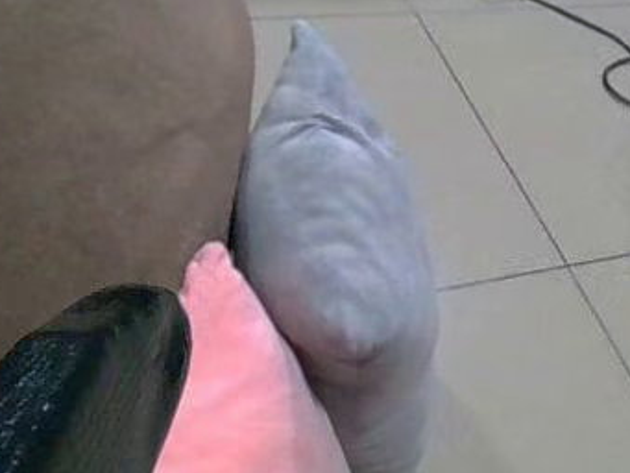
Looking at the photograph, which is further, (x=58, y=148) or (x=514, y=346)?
(x=514, y=346)

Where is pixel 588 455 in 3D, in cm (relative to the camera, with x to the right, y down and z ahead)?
(29.9, 24.0, 79.7)

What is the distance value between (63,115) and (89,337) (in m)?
0.41

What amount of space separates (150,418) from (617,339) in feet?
2.96

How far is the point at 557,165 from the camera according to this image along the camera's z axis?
1067mm

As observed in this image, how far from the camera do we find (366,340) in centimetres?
44.8

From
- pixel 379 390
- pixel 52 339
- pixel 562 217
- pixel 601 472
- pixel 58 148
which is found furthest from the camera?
pixel 562 217

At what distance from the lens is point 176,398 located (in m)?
0.11

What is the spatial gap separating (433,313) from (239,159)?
0.602ft

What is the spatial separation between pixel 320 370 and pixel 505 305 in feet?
1.52

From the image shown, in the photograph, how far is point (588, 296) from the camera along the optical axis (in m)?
0.93

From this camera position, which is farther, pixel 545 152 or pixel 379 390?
pixel 545 152

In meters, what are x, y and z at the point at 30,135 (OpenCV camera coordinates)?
(-0.161, -0.057, 0.439)

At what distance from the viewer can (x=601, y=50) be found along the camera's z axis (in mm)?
1256

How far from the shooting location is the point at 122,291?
9.7 cm

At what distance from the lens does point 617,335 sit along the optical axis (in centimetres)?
90.0

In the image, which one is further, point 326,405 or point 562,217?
point 562,217

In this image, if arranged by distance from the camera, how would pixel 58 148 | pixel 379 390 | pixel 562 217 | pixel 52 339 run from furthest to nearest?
1. pixel 562 217
2. pixel 379 390
3. pixel 58 148
4. pixel 52 339

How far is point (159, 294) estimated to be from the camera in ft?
0.33

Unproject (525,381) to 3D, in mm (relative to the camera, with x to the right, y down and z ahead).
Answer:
(241, 167, 845)

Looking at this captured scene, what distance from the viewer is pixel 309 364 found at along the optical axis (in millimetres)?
497

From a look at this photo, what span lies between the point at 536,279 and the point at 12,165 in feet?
2.25

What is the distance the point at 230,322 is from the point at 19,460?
388mm
